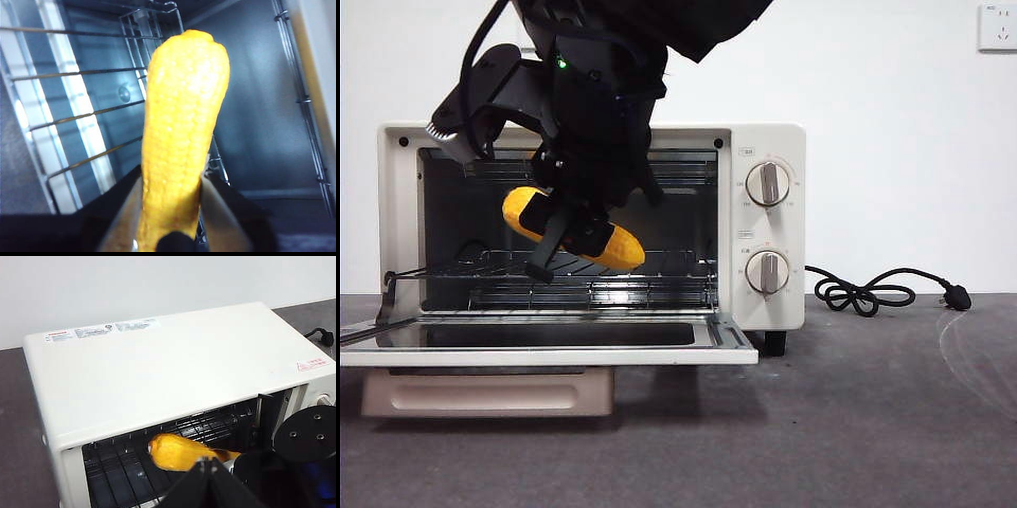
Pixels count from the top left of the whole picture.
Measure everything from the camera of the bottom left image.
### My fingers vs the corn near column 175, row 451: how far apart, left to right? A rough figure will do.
Left: 4 centimetres.

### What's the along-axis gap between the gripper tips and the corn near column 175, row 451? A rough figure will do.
About 29 centimetres.

